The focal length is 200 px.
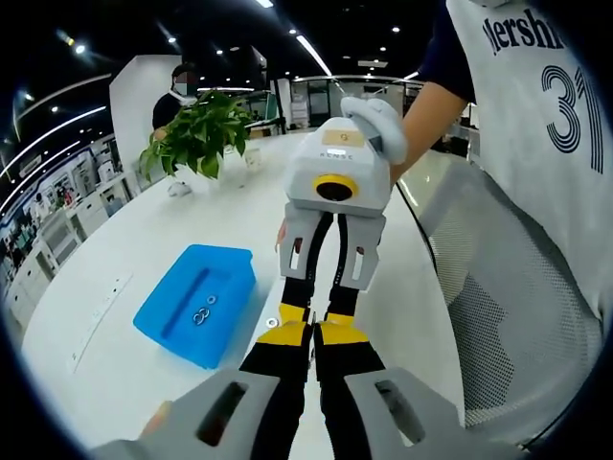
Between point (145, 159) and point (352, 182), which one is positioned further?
point (145, 159)

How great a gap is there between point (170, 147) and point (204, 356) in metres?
0.568

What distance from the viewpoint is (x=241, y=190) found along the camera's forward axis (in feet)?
1.963

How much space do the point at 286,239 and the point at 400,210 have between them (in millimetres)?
349

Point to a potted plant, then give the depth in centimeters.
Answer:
(201, 133), 42.6 centimeters

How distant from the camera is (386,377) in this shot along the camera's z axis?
5.1cm

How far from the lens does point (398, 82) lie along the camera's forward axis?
438.6 cm

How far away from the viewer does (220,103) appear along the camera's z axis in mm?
493

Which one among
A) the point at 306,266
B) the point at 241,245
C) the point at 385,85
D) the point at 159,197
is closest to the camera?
the point at 306,266

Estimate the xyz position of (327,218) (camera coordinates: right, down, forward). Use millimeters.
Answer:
(15, -12, 175)

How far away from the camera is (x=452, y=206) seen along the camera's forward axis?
0.306m

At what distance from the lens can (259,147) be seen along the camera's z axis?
1.216 m

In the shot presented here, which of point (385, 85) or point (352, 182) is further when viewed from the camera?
point (385, 85)

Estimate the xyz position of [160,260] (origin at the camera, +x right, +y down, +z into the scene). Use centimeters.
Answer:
(-31.7, 6.1, 33.9)

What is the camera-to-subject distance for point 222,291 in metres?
0.272

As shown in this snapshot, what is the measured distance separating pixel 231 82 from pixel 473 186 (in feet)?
19.765

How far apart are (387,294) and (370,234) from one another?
0.447ft

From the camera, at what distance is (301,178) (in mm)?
122

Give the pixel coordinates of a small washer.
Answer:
(272,324)
